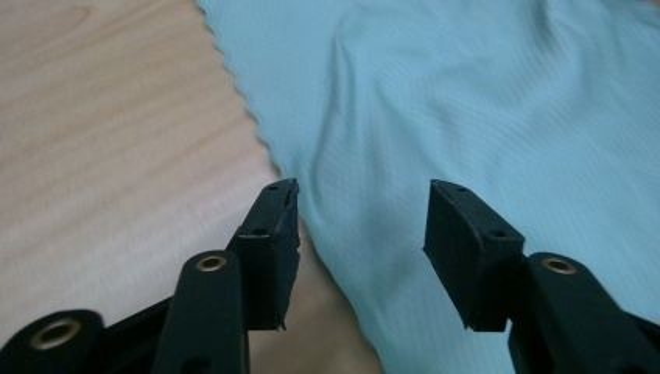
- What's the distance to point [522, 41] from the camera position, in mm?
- 171 millimetres
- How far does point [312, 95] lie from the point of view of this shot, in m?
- 0.147 metres
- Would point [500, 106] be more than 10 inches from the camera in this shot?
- no
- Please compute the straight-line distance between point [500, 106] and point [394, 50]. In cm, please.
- 5.5 centimetres
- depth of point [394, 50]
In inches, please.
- 6.4 inches
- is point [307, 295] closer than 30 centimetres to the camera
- yes
